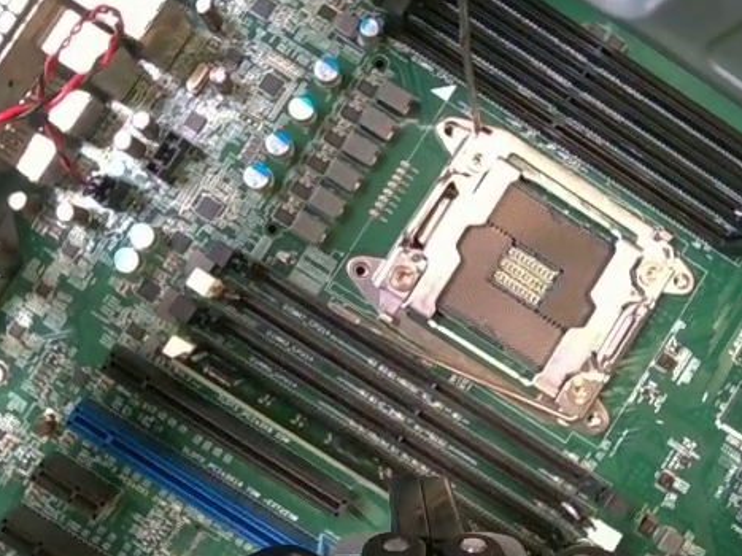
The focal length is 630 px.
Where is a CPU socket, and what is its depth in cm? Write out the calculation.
Position in the image: (521, 280)
Endpoints: (459, 374), (581, 179)
Span in pixels = √((581 − 459)² + (374 − 179)²) = 230 px
Physical span ≈ 7.8 cm
Depth = focal length × physical span / span in pixels = 630 × 7.8 / 230 = 21.4 cm
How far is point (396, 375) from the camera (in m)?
0.21
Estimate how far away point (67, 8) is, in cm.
18.0
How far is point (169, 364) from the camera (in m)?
0.21
